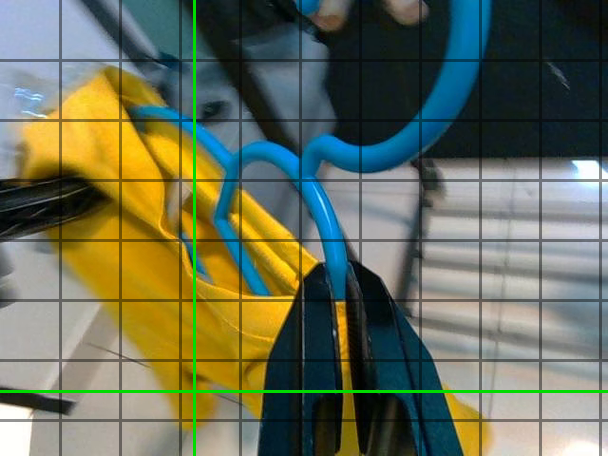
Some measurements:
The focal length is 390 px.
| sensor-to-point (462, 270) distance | 29.4 inches. |
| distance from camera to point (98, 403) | 36.0 inches. |
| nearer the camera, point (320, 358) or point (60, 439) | Point (320, 358). |
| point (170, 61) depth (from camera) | 34.4 inches. |
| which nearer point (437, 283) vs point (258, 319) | Point (258, 319). |
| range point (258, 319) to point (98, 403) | 39.7 inches. |
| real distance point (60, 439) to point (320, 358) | 44.3 inches. |
